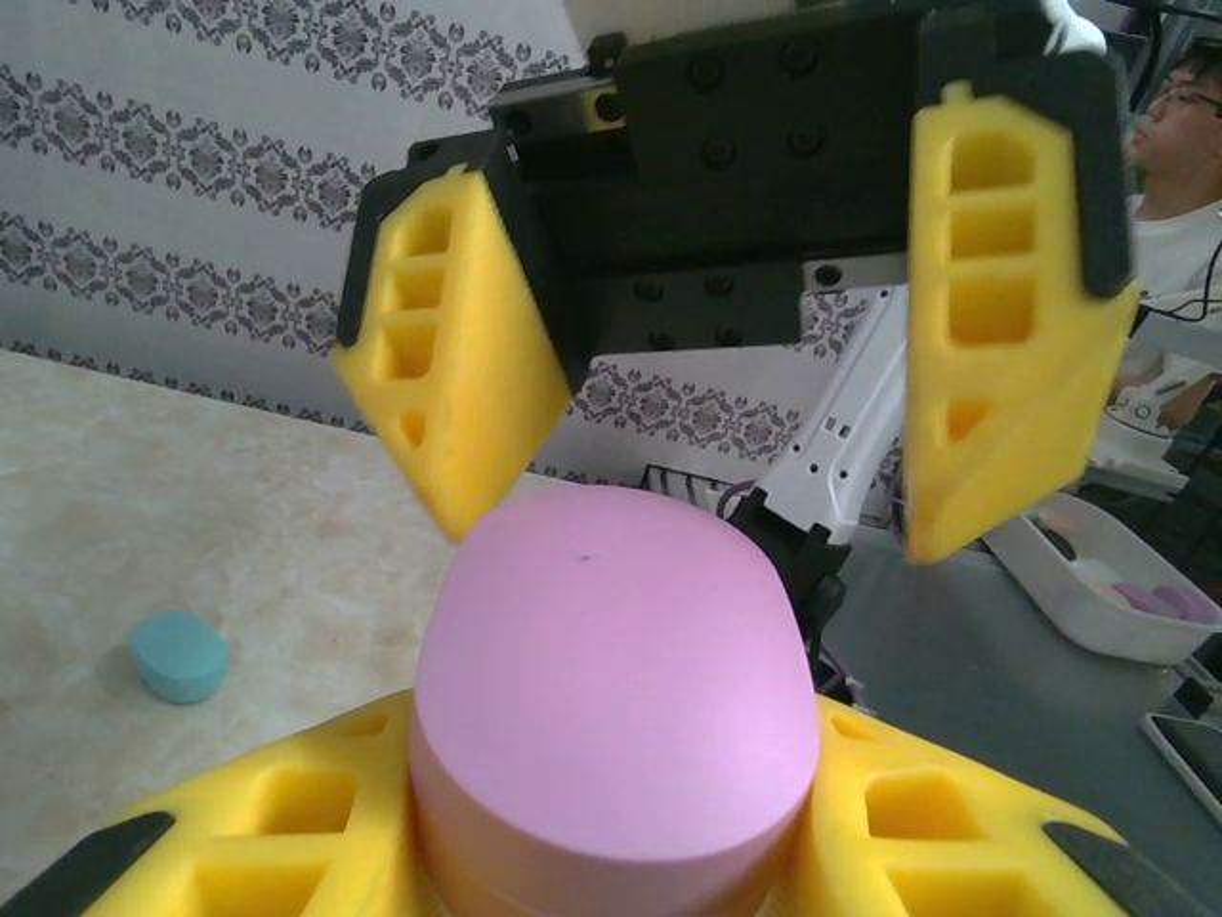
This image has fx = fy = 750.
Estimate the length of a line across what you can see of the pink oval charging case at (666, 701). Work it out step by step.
Real span ≈ 3.8 cm
Endpoints: (415, 701), (814, 701)
Span in pixels = 814 - 415 = 399 px
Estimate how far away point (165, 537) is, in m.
0.54
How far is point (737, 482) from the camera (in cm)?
85.0
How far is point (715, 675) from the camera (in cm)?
6.7
